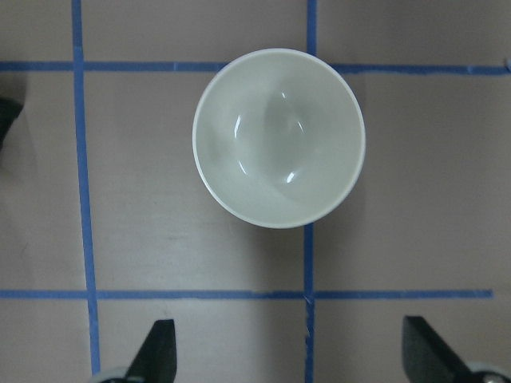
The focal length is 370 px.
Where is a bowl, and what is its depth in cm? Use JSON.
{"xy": [279, 133], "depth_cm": 37.4}
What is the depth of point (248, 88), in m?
0.363
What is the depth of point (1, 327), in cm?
39.5
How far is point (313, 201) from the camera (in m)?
0.359
